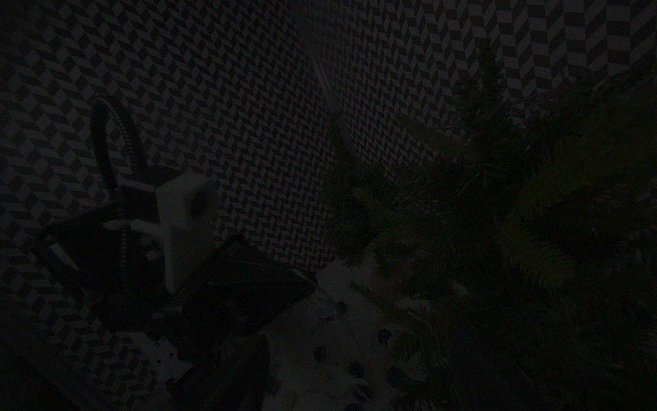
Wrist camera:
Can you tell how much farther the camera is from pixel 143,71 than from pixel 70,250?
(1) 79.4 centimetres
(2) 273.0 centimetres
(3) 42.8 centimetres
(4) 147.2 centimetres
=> 3
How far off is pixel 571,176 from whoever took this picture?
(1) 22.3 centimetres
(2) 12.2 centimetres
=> 2
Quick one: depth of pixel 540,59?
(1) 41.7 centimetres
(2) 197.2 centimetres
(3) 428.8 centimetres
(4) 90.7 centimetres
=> 1
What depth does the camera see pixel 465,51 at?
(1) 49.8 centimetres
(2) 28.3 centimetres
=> 1
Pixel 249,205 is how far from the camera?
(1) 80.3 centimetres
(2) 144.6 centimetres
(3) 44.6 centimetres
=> 1
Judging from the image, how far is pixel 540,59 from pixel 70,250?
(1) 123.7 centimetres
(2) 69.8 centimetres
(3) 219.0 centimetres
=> 2
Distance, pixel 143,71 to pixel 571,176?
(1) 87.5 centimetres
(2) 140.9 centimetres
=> 1
